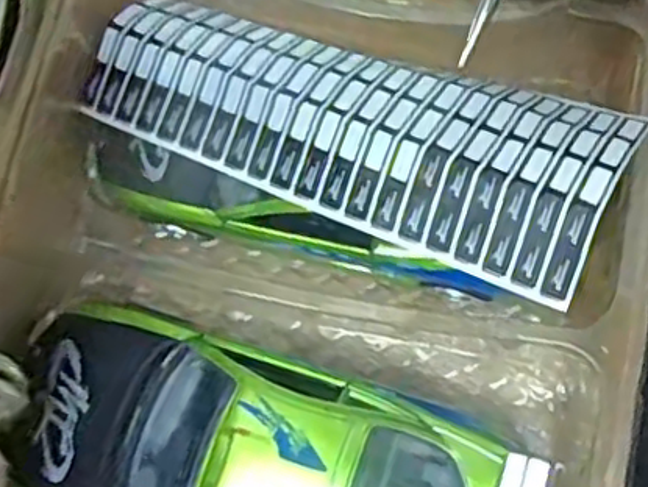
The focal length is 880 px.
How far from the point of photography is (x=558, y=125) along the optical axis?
19.6 cm

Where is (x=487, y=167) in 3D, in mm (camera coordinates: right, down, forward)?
(36, -17, 191)

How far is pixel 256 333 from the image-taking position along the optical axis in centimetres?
24.6

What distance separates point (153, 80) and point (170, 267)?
5.3cm

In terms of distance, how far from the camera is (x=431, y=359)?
241 mm

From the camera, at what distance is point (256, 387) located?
204mm

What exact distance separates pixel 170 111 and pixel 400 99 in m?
0.060

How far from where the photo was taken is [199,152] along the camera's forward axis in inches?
8.79

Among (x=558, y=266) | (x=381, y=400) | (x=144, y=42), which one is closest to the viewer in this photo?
(x=558, y=266)

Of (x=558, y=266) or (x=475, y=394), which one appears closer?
(x=558, y=266)

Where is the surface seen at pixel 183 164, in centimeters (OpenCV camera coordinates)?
(-3.4, -2.0, 22.6)

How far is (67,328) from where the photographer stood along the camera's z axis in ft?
0.735

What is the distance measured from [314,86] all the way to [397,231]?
0.138 feet

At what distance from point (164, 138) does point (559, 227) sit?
0.338 ft

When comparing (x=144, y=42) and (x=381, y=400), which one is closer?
(x=381, y=400)

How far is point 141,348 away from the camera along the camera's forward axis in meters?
0.220

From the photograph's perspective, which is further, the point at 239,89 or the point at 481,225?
the point at 239,89

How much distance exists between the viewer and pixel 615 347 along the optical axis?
0.625 ft

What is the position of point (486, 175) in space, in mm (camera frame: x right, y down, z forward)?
(36, -15, 190)

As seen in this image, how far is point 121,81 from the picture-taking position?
235 mm

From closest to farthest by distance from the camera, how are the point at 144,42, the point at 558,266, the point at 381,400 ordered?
1. the point at 558,266
2. the point at 381,400
3. the point at 144,42

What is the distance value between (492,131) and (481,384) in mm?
75
